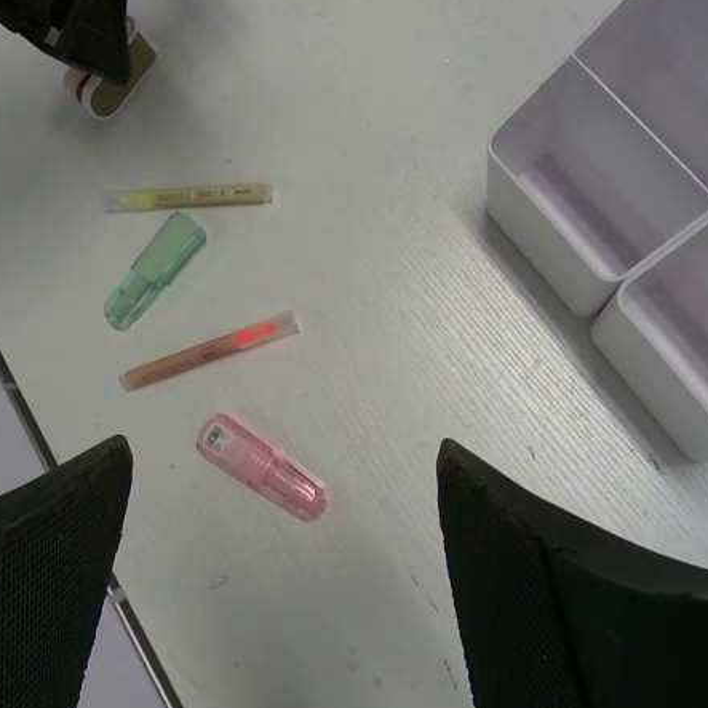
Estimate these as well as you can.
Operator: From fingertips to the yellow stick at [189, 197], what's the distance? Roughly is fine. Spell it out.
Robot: thirty centimetres
